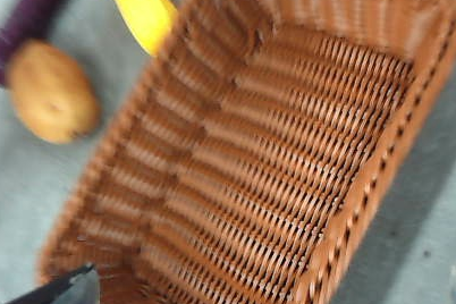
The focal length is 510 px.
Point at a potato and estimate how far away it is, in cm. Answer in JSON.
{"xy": [56, 103], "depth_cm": 40.5}
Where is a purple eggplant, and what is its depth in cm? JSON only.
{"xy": [33, 15], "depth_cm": 46.6}
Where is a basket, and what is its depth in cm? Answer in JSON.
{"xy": [220, 210], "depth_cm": 36.1}
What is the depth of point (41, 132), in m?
0.42
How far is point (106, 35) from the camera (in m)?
0.46
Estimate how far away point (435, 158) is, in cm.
32.9
